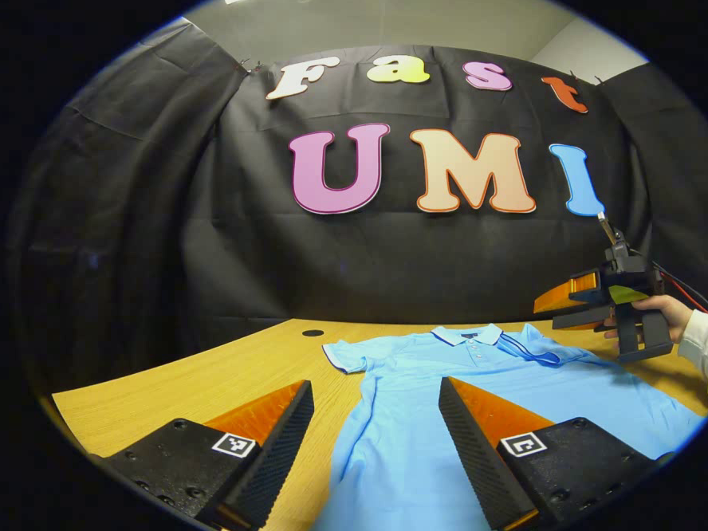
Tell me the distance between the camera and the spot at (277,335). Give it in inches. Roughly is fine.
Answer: 23
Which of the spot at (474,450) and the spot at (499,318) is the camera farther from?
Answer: spot at (499,318)
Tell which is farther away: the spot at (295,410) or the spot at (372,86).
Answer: spot at (372,86)
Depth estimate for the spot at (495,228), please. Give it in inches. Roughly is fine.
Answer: 23
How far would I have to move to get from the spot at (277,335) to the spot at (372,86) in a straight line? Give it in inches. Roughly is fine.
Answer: 37
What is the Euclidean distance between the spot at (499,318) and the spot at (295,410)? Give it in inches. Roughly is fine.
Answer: 26
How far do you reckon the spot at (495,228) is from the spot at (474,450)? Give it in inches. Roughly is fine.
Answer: 25
